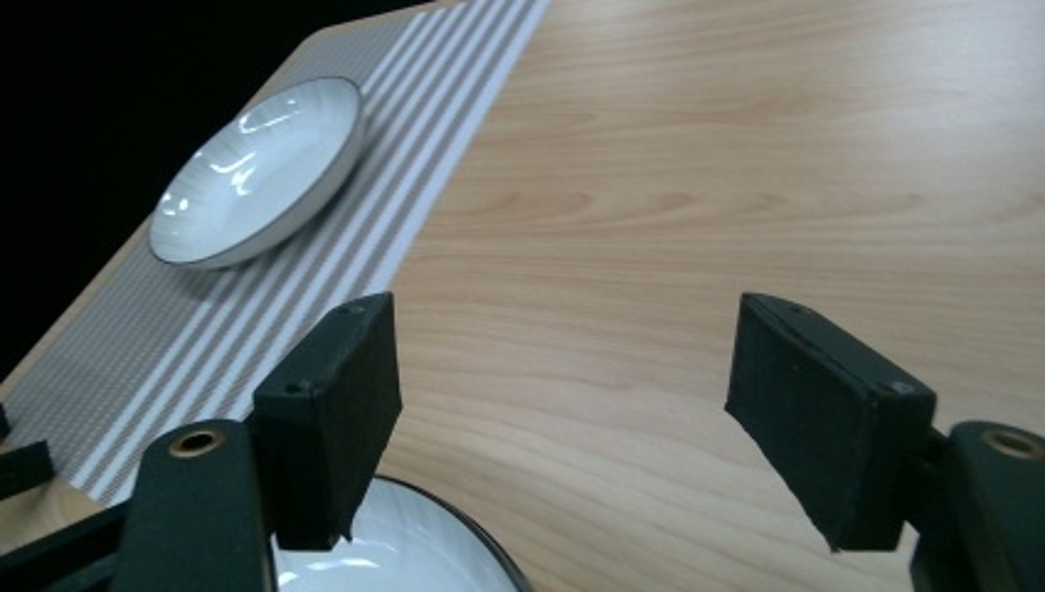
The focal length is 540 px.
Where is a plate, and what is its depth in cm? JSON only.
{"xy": [269, 166], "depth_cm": 42.1}
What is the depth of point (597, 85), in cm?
31.7
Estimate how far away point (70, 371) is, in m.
0.370
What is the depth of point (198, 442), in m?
0.070
